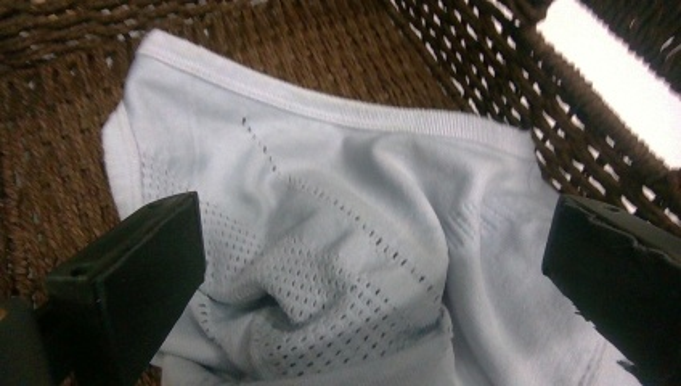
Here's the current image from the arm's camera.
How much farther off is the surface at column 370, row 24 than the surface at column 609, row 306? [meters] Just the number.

0.171

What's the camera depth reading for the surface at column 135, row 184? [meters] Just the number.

0.138

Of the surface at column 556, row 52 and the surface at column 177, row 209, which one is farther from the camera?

surface at column 556, row 52

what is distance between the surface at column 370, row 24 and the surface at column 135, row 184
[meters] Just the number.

0.184

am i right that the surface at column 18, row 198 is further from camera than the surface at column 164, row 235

yep

